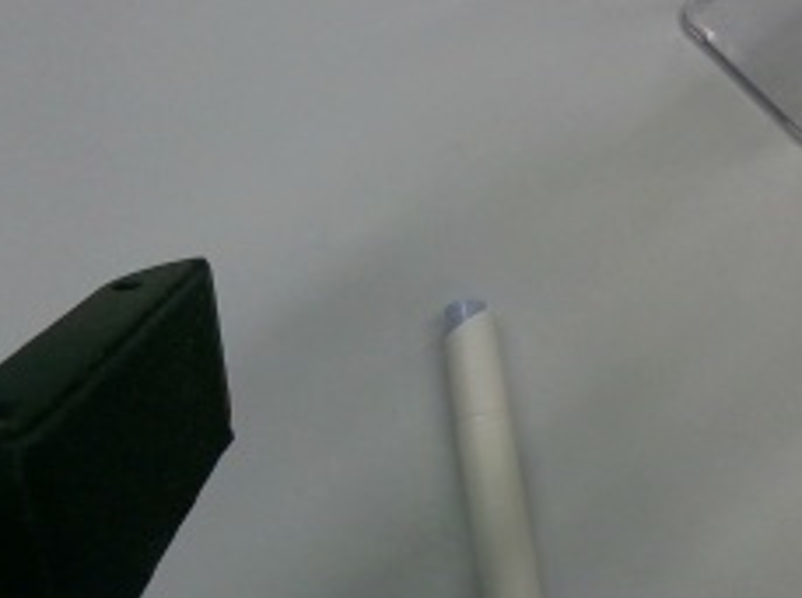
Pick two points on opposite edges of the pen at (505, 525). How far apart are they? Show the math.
Actual size ≈ 1.3 cm
Endpoints: (471, 531), (530, 521)
Size in pixels = √((530 − 471)² + (531 − 521)²) = 60 px
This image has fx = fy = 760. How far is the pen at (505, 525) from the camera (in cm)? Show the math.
Depth = focal length × actual size ÷ size in pixels = 760 × 1.3 ÷ 60 = 16.5 cm
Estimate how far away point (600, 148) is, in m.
0.211
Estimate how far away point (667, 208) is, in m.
0.205
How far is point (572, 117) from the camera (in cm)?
21.5
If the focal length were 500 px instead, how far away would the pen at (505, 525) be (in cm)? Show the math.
Depth = focal length × actual size ÷ size in pixels = 500 × 1.3 ÷ 60 = 10.8 cm
